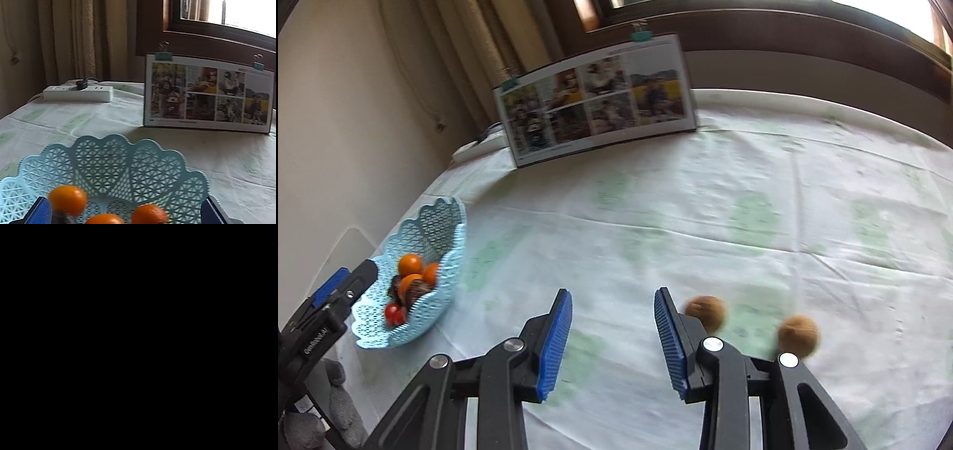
Prompt: How much greater is the camera distance to the white power strip located at (78, 93) than to the clipped photo board located at (209, 94)? Measure in cm. Roughly is fine. Answer in a sentence.
Response: The depth gap between the clipped photo board located at (209, 94) and the farther white power strip located at (78, 93) is 11 cm.

Prompt: How much greater is the camera distance to the spot at (251, 15) than to the light blue lattice basket located at (113, 165)? Measure in cm. Roughly is fine. Answer in a sentence.
Response: The depth gap between the light blue lattice basket located at (113, 165) and the farther spot at (251, 15) is 58 cm.

Prompt: How much greater is the camera distance to the spot at (20, 32) than to the spot at (245, 76)? Measure in cm. Roughly is fine. Answer in a sentence.
Response: The depth gap between the spot at (245, 76) and the farther spot at (20, 32) is 31 cm.

Prompt: From where the camera is, is the spot at (136, 33) the more distant one compared to the spot at (92, 171)? Return a boolean.
Response: True

Prompt: how far away is the spot at (218, 117) from the camera in this shot
Measure in cm. Roughly is fine. Answer in a sentence.
Response: The spot at (218, 117) sits 41 cm from the camera.

Prompt: How far back from the lens is the spot at (67, 153)? Measure in cm. Roughly is fine. Answer in a sentence.
Response: The camera depth at the spot at (67, 153) is 25 cm.

